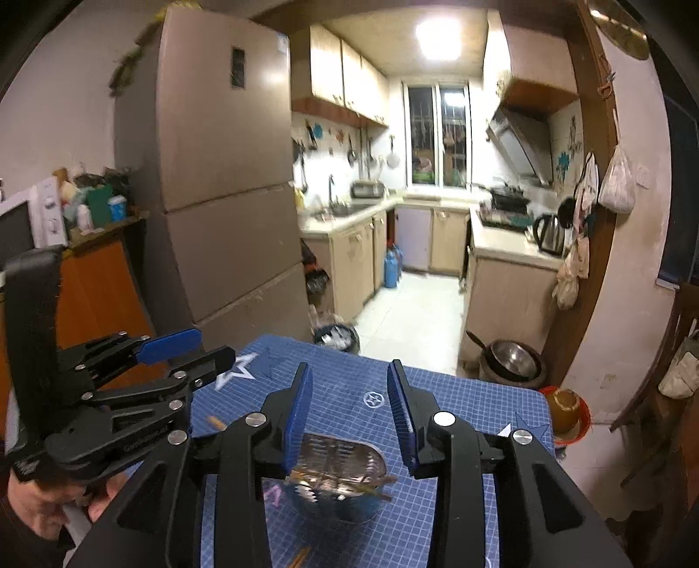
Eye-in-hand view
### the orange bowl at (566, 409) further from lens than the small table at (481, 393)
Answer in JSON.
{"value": true}

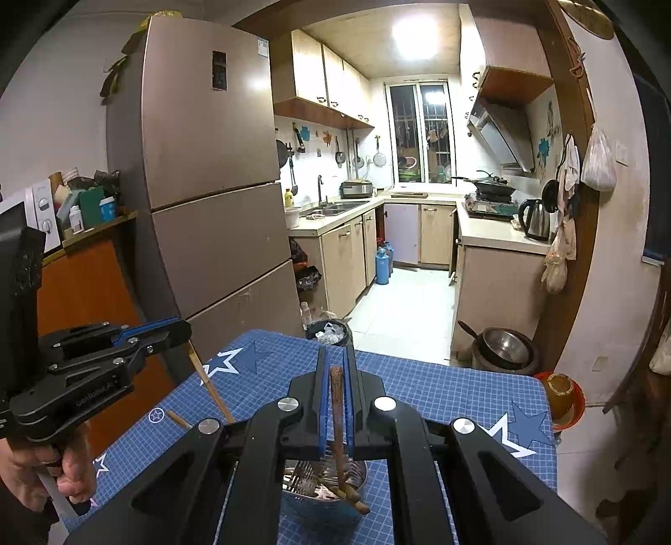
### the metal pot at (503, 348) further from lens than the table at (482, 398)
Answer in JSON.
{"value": true}

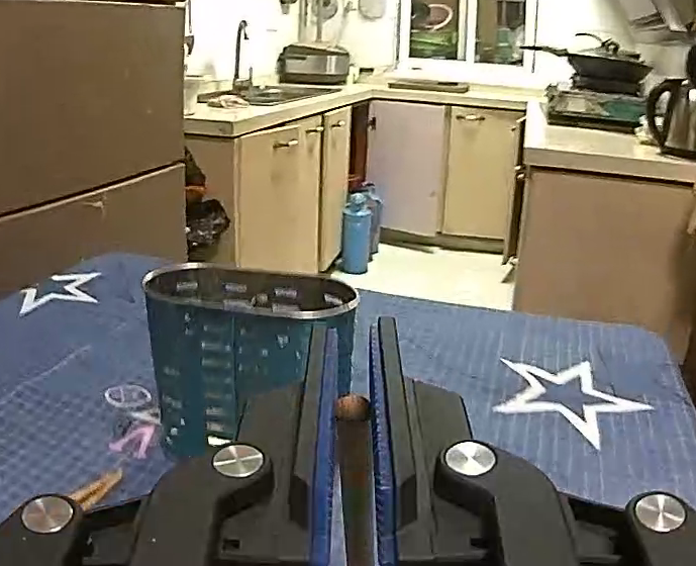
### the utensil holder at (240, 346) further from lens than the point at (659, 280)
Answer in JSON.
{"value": false}

